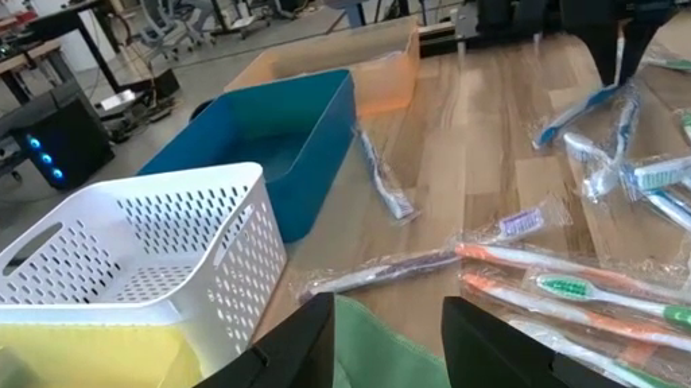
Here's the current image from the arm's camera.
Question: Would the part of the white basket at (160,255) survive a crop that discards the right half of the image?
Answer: Yes

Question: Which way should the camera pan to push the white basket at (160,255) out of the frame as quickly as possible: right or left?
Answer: Right

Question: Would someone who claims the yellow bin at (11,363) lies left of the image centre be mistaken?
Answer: No

